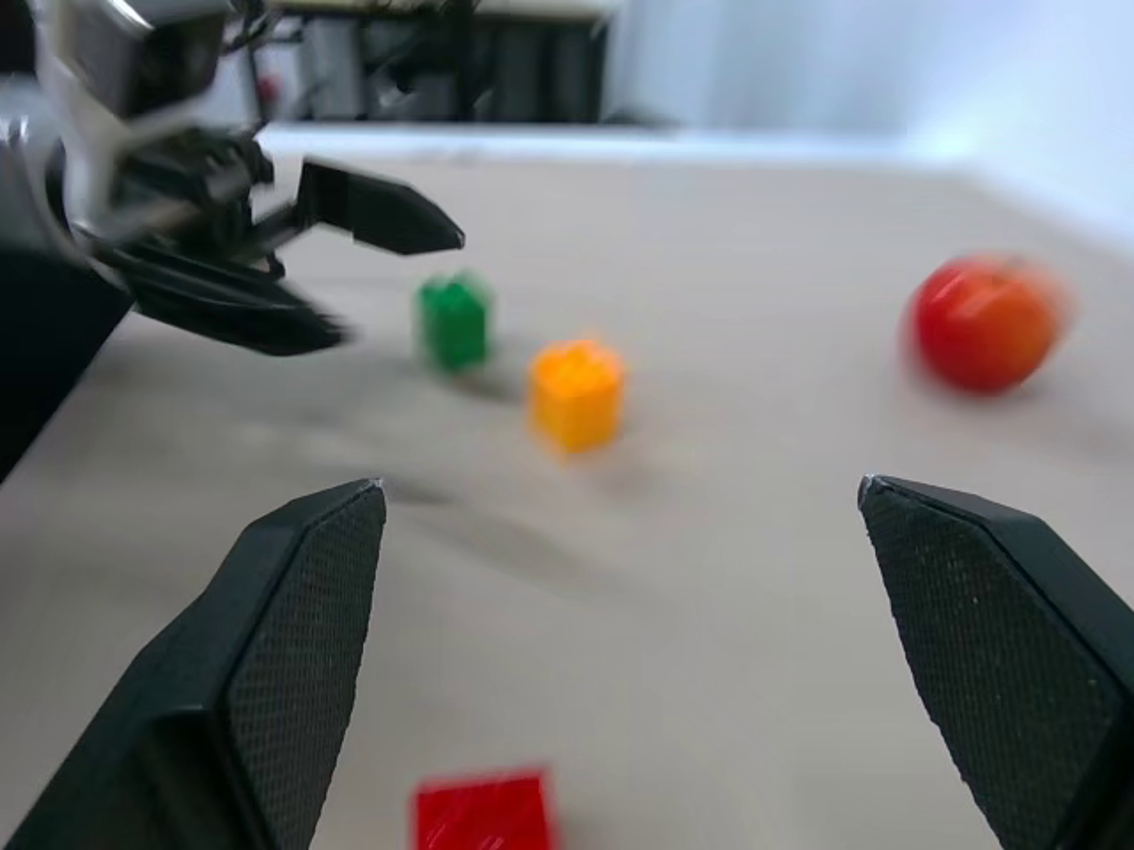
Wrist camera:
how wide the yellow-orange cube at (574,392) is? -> I'd put it at 44 mm.
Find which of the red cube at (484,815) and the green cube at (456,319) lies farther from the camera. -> The green cube is the farther one.
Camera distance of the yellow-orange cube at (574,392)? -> That's 315 mm.
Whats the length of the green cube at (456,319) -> I'd say 55 mm.
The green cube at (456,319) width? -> Around 38 mm, I'd say.
